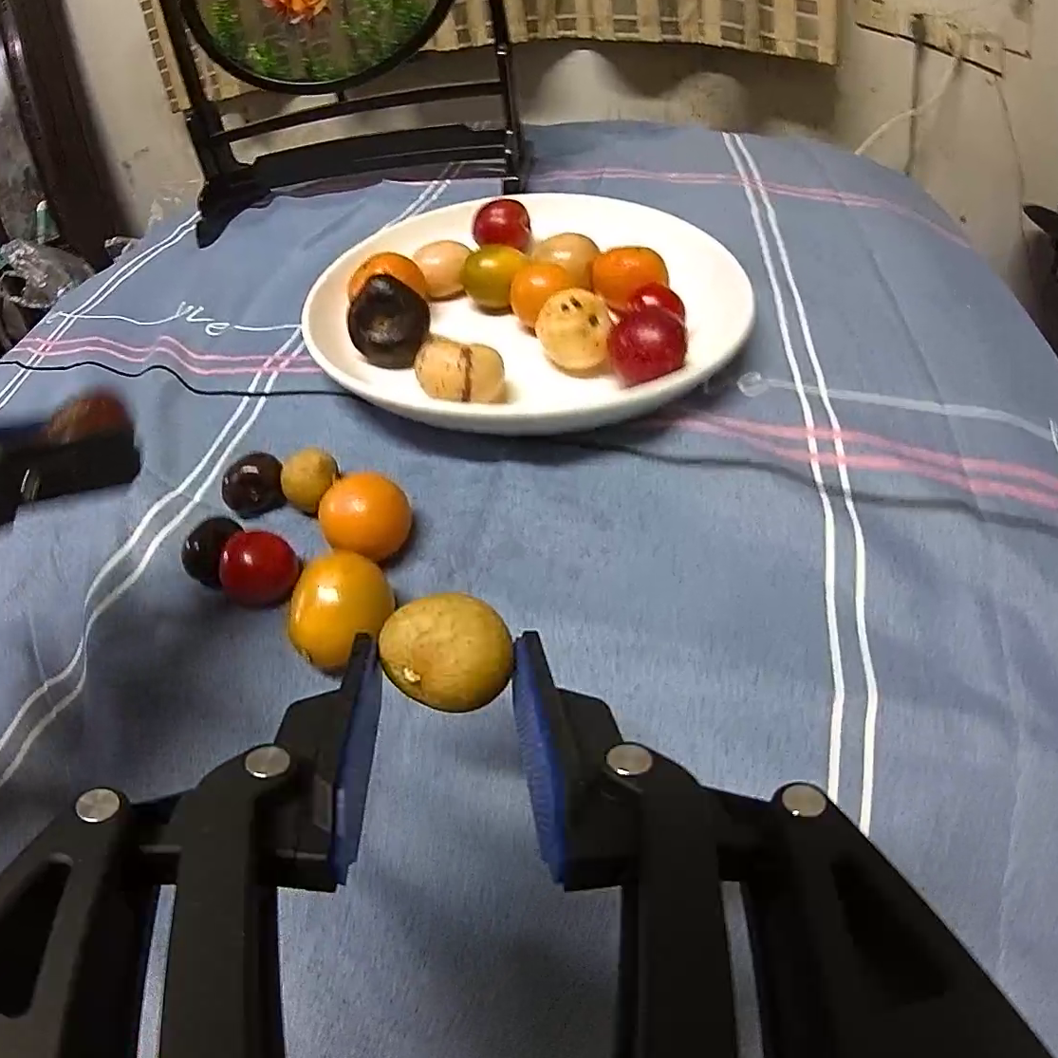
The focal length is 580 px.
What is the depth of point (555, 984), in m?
0.121
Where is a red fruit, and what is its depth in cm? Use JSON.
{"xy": [645, 343], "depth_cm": 24.0}
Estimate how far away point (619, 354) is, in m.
0.249
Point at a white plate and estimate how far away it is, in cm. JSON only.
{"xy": [324, 322], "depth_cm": 31.8}
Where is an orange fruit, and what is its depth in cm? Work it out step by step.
Position in the image: (365, 514)
Edge pixels: (321, 499), (410, 528)
Apparent size = √((410 - 321)² + (528 - 499)²) = 94 px
True size ≈ 3.7 cm
Distance from the camera = focal length · true size / apparent size = 580 · 3.7 / 94 = 22.8 cm
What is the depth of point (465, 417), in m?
0.237
